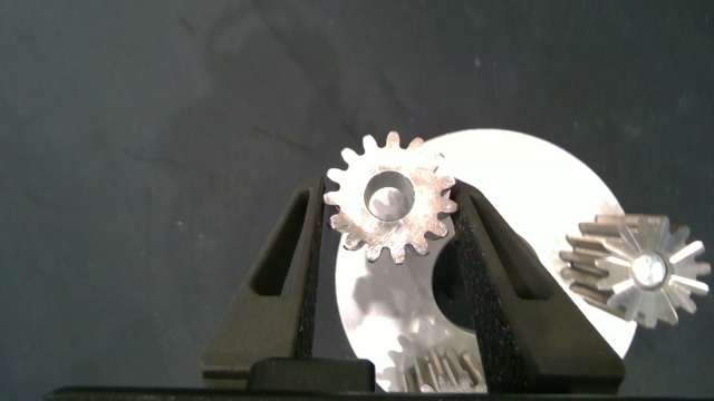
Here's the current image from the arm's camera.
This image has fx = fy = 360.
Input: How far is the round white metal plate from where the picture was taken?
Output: 16.7 centimeters
